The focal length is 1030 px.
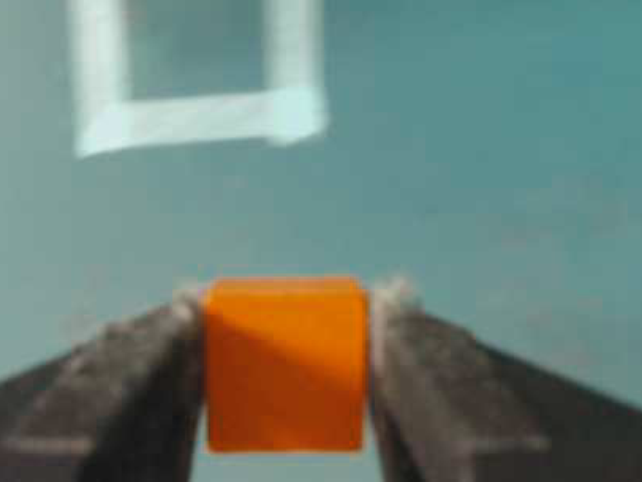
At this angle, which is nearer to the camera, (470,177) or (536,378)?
(536,378)

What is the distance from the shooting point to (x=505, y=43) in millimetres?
287

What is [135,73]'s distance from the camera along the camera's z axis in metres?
0.28

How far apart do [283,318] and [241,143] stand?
0.14m

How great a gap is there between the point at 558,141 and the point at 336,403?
159mm

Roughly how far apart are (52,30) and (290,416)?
0.549 ft

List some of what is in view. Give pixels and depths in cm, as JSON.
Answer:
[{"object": "small orange cube-shaped block", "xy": [285, 364], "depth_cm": 15.1}]

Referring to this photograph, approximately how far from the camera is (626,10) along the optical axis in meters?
0.29

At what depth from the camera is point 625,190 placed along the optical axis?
0.29m

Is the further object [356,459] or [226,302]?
[356,459]

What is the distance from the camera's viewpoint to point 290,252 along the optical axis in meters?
0.29

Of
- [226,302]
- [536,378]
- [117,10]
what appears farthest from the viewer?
[117,10]

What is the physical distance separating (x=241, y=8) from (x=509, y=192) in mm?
90

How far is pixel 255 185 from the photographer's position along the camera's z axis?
0.935 ft

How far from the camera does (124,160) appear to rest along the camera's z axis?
283mm

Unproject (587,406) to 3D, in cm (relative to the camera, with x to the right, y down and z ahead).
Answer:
(2.6, 1.6, 10.0)

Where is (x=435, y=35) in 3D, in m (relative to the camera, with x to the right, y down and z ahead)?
(0.031, -0.056, 0.286)

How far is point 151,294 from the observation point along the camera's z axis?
28.5 centimetres
